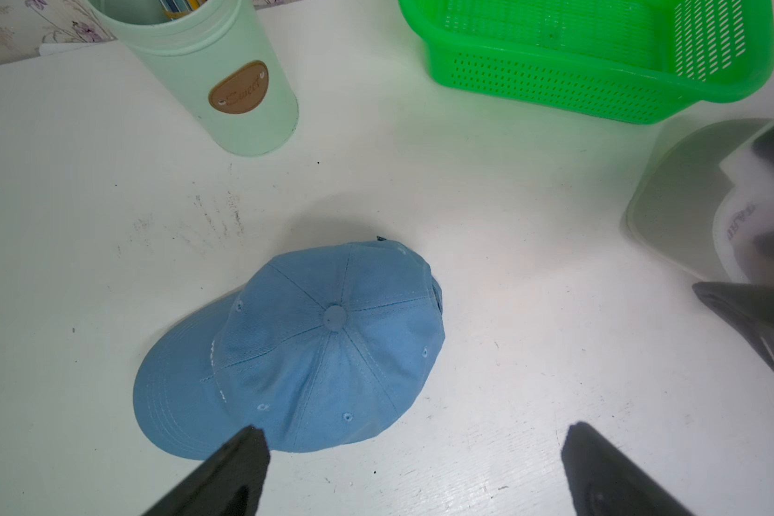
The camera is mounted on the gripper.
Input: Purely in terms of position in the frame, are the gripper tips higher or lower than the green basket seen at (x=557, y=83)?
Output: In the frame, the gripper tips appear lower than the green basket seen at (x=557, y=83).
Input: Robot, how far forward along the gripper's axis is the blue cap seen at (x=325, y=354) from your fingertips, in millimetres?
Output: Something like 100 mm.
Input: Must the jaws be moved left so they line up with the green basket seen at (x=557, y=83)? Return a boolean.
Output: False
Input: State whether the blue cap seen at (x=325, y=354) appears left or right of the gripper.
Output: Left, no doubt.
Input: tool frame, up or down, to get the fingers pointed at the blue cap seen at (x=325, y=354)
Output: For pointing at the blue cap seen at (x=325, y=354), the required vertical shift in the gripper frame is down.
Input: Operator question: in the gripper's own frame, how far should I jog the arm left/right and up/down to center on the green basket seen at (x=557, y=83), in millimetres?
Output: Go 153 mm to the right and 96 mm up.
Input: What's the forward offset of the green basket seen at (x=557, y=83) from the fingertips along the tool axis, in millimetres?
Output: The green basket seen at (x=557, y=83): 325 mm.
